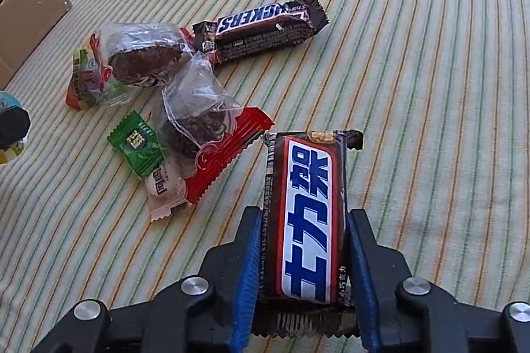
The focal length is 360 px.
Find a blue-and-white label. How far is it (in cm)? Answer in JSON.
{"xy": [305, 257], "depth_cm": 9.9}
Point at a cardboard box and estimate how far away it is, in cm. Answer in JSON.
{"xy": [7, 28], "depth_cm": 22.7}
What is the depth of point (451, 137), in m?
0.16
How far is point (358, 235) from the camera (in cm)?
10.1
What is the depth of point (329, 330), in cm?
9.5
